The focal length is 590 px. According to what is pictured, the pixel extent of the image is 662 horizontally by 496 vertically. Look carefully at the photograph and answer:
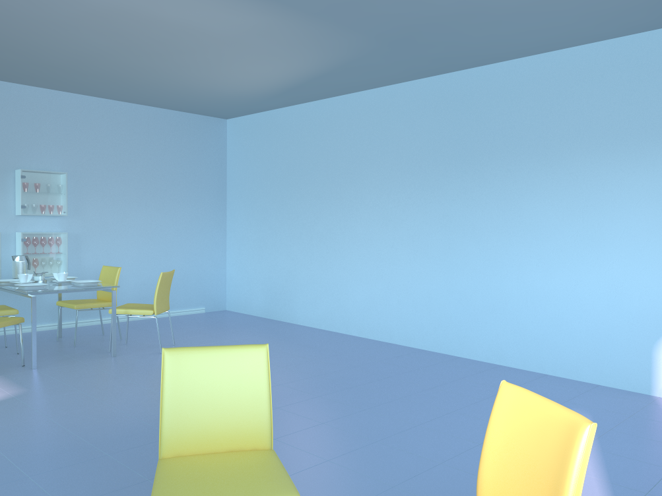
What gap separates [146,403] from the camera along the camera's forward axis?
3601 millimetres

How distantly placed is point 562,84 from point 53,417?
13.8ft

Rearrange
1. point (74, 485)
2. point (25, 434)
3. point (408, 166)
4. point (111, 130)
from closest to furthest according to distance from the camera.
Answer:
point (74, 485)
point (25, 434)
point (408, 166)
point (111, 130)

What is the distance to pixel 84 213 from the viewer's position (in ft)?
20.8

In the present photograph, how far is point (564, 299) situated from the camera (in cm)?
433

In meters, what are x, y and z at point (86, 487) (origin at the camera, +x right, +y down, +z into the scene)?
(-1.02, 1.00, 2.43)

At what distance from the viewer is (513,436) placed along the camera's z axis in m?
1.40

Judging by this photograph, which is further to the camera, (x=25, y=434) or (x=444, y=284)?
(x=444, y=284)

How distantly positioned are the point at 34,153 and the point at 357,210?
3338mm

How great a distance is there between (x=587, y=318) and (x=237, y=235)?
4532 millimetres

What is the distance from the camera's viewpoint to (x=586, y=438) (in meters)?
1.18

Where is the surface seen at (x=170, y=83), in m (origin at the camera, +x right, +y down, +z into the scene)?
(-1.58, -1.62, 5.76)

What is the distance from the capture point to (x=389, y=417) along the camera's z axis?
337 centimetres

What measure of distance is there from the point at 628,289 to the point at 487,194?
1.33 metres

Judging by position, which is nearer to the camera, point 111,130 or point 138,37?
point 138,37

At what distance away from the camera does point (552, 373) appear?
14.4 feet

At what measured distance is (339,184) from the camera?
6084 millimetres

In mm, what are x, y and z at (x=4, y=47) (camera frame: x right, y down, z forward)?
(-2589, -1593, 4635)

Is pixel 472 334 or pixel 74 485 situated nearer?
pixel 74 485

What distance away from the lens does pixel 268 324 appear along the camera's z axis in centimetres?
662

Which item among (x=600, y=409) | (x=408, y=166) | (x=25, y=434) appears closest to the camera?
(x=25, y=434)

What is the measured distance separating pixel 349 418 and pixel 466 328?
1937 mm

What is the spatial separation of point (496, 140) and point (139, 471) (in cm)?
369
